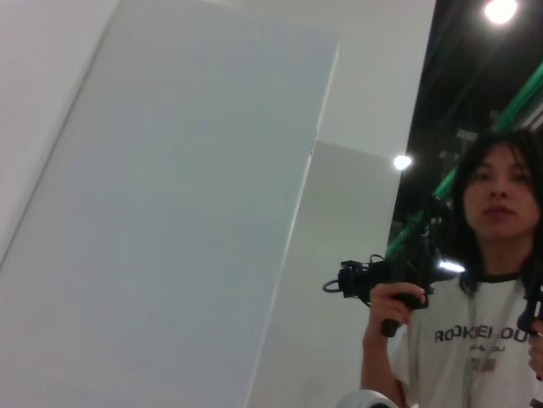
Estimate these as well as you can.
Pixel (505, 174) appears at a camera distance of 1.079 meters.
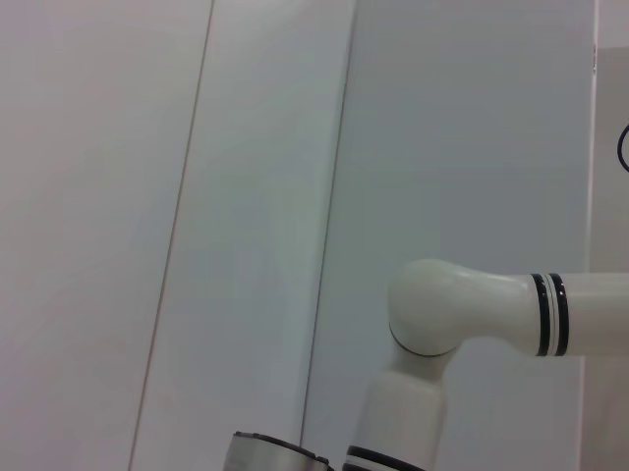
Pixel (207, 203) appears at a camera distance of 0.644 meters.
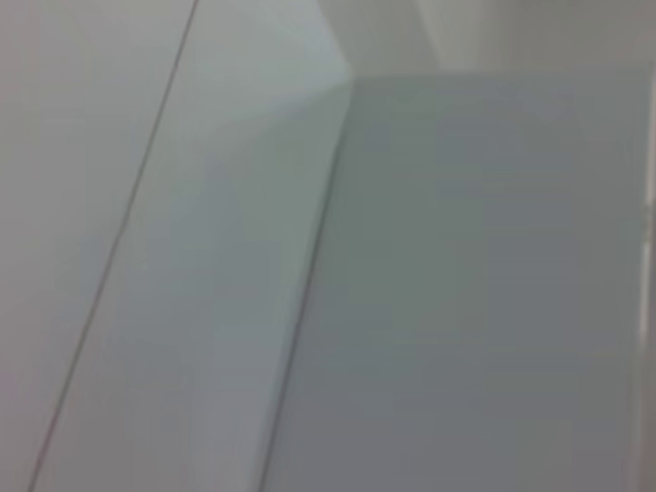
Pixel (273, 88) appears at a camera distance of 0.892 meters.
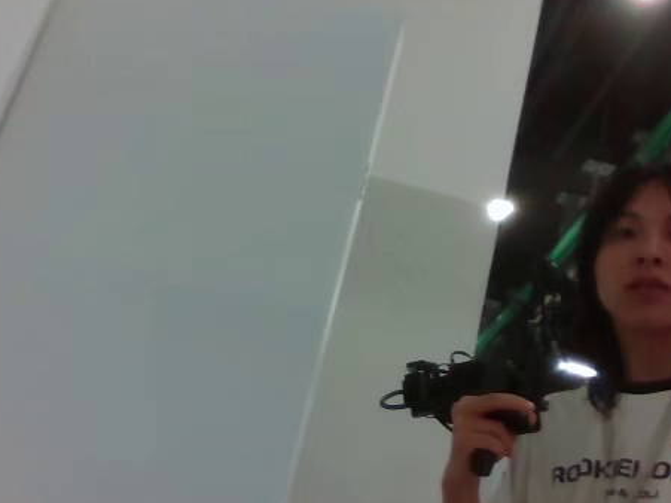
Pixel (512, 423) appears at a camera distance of 0.932 meters.
